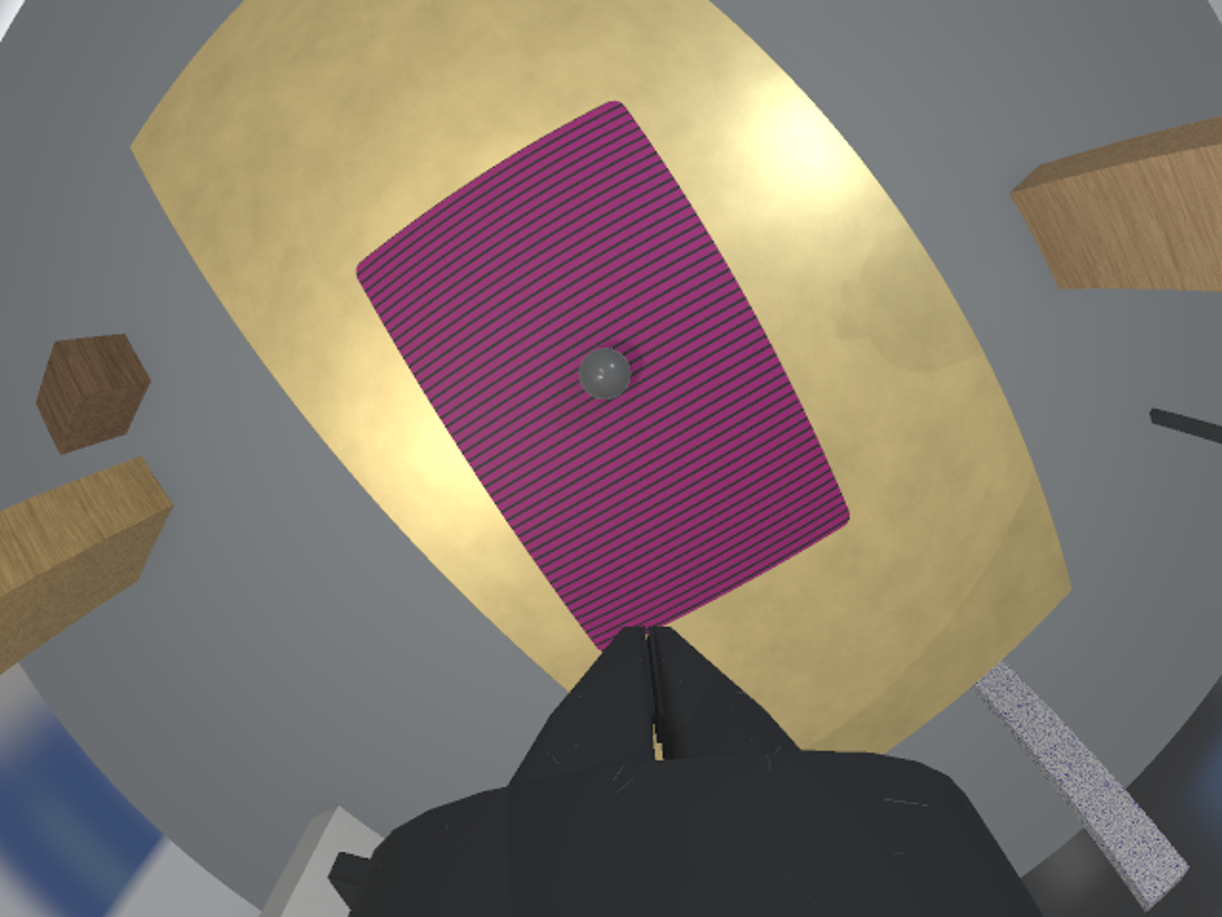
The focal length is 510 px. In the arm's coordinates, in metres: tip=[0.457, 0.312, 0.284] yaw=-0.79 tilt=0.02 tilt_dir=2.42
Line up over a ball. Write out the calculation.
Ball: at (604, 373)
Where the gripper would land: (627, 424)
Error right in the picture ≈ -0.018 m
Error up in the picture ≈ 0.046 m
Picture right, in the arm's axes = (cos(yaw), sin(yaw)) = (cos(-0.79), sin(-0.79)) = (0.704, -0.710)
Picture up, in the arm's axes = (-sin(yaw), cos(yaw)) = (0.710, 0.704)
Move = error right · picture right + error up · picture up = -0.018 · (0.704, -0.710) + 0.046 · (0.710, 0.704) = (0.020, 0.045) m
Goal = tip + move = (0.457, 0.312) + (0.020, 0.045) = (0.477, 0.357) m
Distance to move = √(0.020² + 0.045²) = 0.049 m
Lined up to begin with (within 0.02 m)? 0.049 ≥ 0.02, so no
